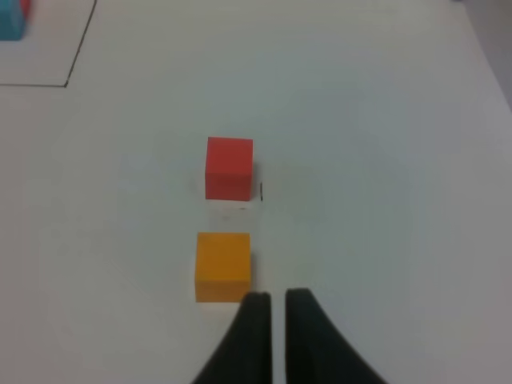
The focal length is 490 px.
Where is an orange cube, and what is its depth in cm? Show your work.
Location: (223, 266)
Edges: (223, 233), (223, 302)
Size in the image = 302 - 233 = 69 px
Actual size ~ 5.2 cm
Distance from the camera = focal length * actual size / size in the image = 490 * 5.2 / 69 = 36.9 cm
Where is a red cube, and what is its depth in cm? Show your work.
Location: (230, 166)
Edges: (227, 200), (231, 139)
Size in the image = sqrt((231 - 227)**2 + (200 - 139)**2) = 61 px
Actual size ~ 5.5 cm
Distance from the camera = focal length * actual size / size in the image = 490 * 5.5 / 61 = 44.2 cm
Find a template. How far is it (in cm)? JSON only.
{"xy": [10, 25], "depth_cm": 53.2}
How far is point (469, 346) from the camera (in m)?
0.369
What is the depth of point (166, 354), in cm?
34.9
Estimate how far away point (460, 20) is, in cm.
64.9
